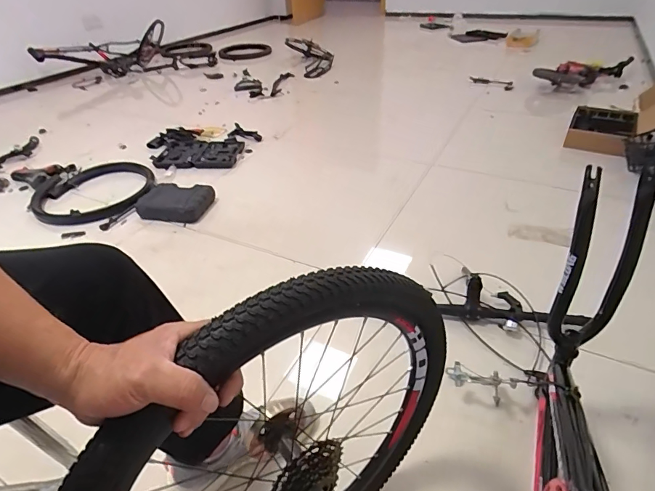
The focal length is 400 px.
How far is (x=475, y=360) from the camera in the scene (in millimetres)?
917

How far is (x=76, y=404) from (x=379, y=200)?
1.62 m

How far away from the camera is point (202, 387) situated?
0.33 metres

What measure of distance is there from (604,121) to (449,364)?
156.2 cm

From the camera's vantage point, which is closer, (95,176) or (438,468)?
(438,468)

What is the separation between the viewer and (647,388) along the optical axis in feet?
2.69

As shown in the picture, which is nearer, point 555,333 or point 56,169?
point 555,333

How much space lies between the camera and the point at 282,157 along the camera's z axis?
6.637 ft

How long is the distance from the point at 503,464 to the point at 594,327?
11.81 inches

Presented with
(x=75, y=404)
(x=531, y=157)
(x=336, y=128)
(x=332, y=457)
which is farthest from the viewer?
(x=336, y=128)

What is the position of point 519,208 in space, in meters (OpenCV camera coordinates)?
(0.697, -0.136, 1.466)

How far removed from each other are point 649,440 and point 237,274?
3.720 feet

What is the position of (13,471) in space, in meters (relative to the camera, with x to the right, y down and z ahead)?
(-0.621, 0.447, 0.798)

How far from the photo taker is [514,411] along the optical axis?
2.693 feet

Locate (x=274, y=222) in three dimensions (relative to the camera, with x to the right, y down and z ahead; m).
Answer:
(-0.235, -0.101, 1.780)

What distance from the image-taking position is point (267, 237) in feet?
5.83

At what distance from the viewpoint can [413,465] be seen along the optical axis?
0.77 metres

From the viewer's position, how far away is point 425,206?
5.589ft

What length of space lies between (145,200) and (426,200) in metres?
1.12

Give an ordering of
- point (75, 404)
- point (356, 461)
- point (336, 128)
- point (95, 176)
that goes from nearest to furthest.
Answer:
point (75, 404) → point (356, 461) → point (95, 176) → point (336, 128)

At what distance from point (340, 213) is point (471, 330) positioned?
96.5 cm

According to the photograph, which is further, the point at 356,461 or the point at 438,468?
the point at 438,468

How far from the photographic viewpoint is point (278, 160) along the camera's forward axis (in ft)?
6.57
